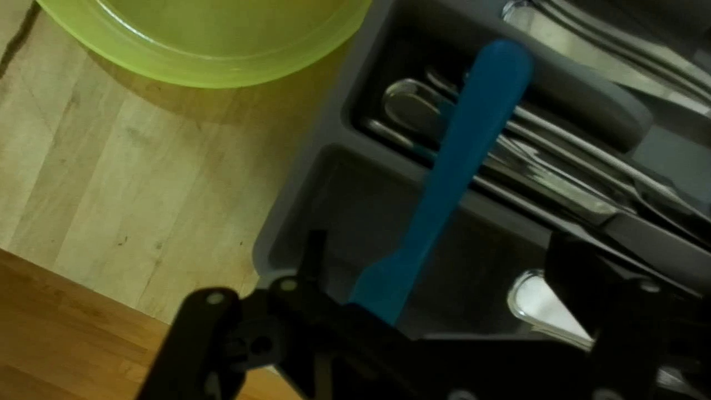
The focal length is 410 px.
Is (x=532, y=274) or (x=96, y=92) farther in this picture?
(x=96, y=92)

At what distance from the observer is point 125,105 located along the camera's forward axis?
0.200m

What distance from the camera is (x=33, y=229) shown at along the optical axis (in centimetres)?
20.8

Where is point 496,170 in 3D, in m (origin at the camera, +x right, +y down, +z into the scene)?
(0.062, -0.014, 0.184)

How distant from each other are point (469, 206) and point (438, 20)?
7.6 centimetres

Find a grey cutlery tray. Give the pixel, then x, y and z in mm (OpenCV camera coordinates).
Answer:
(305, 175), at (-21, -10, 161)

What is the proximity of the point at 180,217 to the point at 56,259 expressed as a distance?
0.225 feet

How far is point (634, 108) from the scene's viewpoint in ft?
0.544

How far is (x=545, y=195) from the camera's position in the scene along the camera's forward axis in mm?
189

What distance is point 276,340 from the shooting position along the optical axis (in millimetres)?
115

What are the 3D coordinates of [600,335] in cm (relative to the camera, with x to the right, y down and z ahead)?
(5.2, 2.9, 8.8)

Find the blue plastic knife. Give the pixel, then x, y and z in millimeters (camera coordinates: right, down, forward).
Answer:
(461,145), at (40, -22, 156)

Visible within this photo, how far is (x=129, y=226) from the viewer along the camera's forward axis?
0.689 feet

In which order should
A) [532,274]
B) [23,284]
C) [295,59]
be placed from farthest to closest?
[23,284]
[295,59]
[532,274]

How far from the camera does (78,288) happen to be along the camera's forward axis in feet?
3.762

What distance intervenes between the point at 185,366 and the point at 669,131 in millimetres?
235

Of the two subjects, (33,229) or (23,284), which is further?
(23,284)

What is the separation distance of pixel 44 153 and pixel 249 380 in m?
1.169

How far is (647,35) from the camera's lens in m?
0.187
